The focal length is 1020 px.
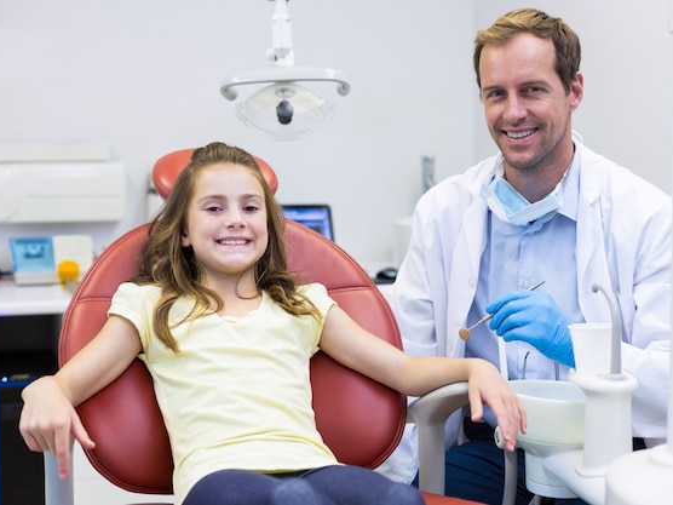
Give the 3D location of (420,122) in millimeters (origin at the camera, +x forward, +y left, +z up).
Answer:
(3211, -265, 408)

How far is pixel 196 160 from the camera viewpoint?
177 cm

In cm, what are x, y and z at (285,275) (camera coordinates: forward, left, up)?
(176, 9, -4)

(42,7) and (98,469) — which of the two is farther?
(42,7)

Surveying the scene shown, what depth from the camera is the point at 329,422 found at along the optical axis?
168 centimetres

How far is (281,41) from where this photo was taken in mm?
1969

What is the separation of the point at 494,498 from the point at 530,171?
61 centimetres

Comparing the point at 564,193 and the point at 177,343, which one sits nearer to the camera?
the point at 177,343

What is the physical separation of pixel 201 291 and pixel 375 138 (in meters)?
1.56

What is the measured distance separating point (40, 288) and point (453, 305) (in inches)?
47.9

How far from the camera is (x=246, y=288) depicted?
5.75 feet

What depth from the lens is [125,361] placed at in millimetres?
1588

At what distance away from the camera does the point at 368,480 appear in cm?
139

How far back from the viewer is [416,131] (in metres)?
3.21

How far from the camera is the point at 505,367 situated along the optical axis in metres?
1.88

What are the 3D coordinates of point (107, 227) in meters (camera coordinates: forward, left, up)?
(2.94, 0.66, 0.07)

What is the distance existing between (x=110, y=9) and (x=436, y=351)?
152cm

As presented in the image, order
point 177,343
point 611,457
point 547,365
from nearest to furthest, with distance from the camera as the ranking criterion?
point 611,457, point 177,343, point 547,365

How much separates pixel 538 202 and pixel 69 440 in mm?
965

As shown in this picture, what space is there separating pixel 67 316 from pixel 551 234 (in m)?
0.91

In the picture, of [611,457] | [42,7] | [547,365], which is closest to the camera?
[611,457]

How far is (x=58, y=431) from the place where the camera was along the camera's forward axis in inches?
52.2
